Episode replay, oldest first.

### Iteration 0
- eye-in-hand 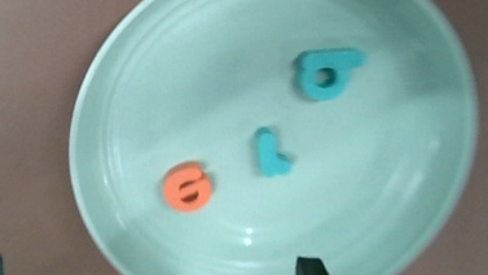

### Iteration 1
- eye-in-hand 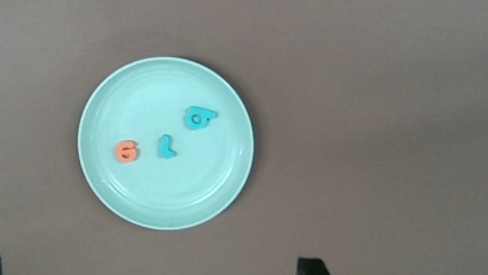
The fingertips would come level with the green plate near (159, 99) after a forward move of 41.8 cm.
